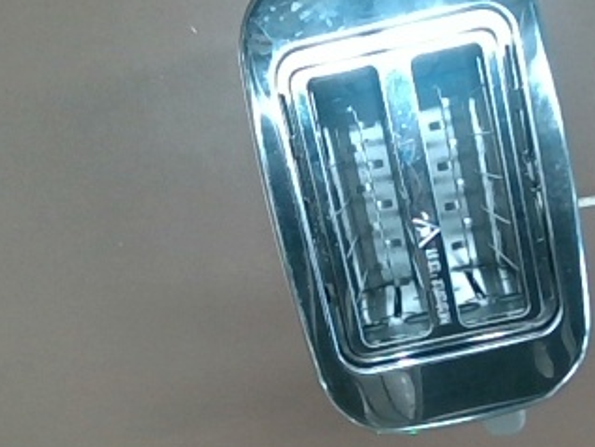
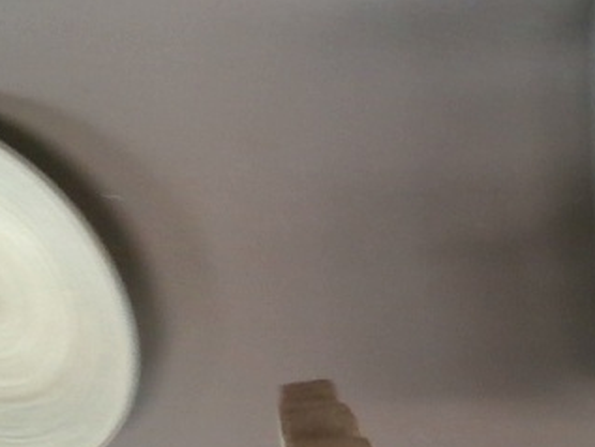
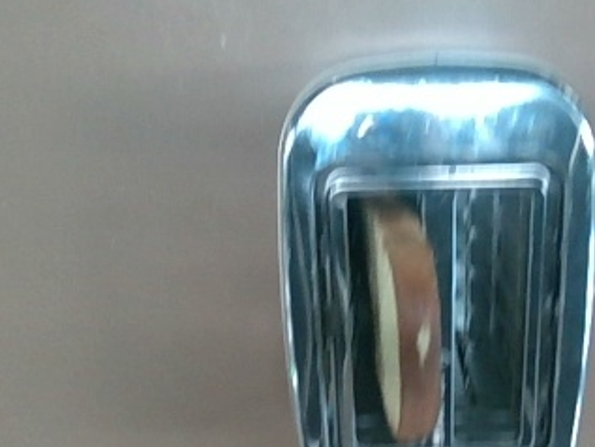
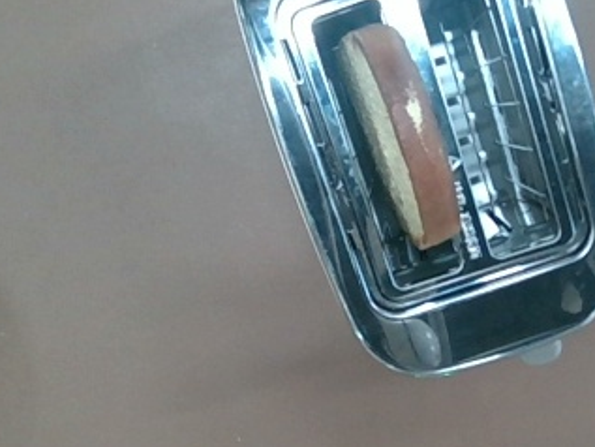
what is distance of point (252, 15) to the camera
36.1 centimeters.
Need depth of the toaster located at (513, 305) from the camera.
36.2 centimeters.
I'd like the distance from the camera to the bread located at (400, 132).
30.8 centimeters.
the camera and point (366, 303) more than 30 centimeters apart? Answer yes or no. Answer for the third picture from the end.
Yes.
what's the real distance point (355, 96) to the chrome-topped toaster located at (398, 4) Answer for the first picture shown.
5.5 centimeters.
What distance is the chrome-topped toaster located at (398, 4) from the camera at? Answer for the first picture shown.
35.5 centimeters.
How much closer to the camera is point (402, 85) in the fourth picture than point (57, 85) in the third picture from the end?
19.7 centimeters.
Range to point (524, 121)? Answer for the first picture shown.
35.7 centimeters.
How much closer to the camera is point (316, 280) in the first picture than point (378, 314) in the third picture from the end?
11.9 centimeters.
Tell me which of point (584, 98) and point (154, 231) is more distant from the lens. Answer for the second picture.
Point (154, 231).
